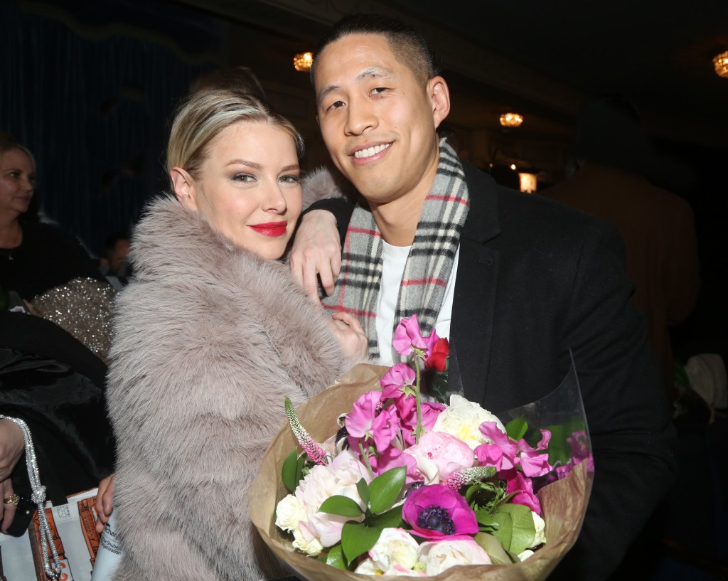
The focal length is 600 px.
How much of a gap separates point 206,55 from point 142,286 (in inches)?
177

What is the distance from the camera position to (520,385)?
138 centimetres

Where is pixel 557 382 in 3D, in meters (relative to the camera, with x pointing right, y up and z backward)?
(0.45, -0.21, -1.40)

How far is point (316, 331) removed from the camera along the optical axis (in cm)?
143

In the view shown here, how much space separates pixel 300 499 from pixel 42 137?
4556 mm

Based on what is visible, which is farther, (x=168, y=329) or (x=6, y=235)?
(x=6, y=235)

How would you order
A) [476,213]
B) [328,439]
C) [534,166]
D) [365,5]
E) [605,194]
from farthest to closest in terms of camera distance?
[534,166] → [365,5] → [605,194] → [476,213] → [328,439]

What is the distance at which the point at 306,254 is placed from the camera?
1733 millimetres

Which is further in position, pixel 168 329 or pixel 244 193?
pixel 244 193

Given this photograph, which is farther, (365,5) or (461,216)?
(365,5)

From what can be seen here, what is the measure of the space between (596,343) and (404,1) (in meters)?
5.55

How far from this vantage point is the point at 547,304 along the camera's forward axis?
1372 mm

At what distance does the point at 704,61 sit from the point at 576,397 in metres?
8.86

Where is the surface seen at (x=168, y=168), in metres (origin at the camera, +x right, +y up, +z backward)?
(-0.59, 0.37, -1.81)

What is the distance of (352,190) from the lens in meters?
2.07

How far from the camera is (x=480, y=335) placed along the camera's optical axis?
139cm

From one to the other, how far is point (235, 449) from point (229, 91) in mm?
1049

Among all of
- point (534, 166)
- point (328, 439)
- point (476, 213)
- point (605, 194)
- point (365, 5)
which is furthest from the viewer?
point (534, 166)

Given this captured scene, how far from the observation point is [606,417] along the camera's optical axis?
4.20 feet

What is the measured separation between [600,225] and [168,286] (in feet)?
3.37

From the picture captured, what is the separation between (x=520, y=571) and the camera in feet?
2.22

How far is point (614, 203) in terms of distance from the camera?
111 inches

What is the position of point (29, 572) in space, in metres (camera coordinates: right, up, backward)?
(-0.88, -0.74, -1.58)
